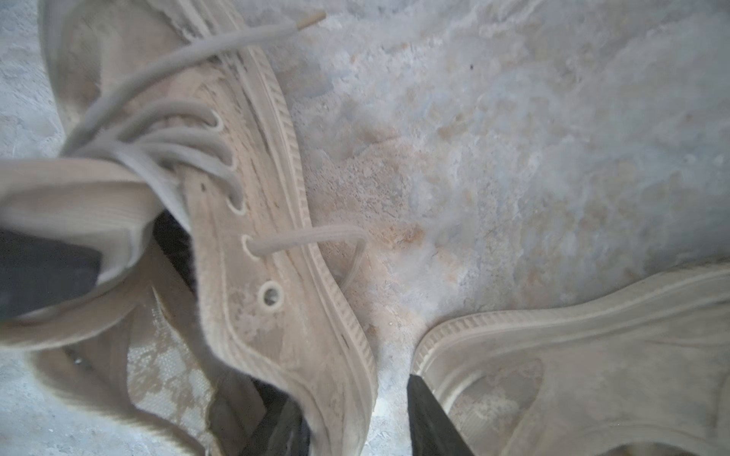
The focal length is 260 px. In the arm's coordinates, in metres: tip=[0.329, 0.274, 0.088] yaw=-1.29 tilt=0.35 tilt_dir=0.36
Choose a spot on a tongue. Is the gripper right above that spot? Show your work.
Tongue: pixel (78, 189)
Where the gripper would land: (358, 311)
Error right in the picture ≈ -0.071 m
Error up in the picture ≈ 0.066 m
Picture right, in the arm's axes = (cos(yaw), sin(yaw)) = (cos(-1.29), sin(-1.29)) = (0.277, -0.961)
Picture up, in the arm's axes = (-sin(yaw), cos(yaw)) = (0.961, 0.277)
Move = error right · picture right + error up · picture up = -0.071 · (0.277, -0.961) + 0.066 · (0.961, 0.277) = (0.044, 0.087) m
Target = tip + move = (0.329, 0.274) + (0.044, 0.087) = (0.373, 0.361) m
Length of the move = √(0.044² + 0.087²) = 0.097 m
Lined up (within 0.02 m)? 0.097 ≥ 0.02, so no
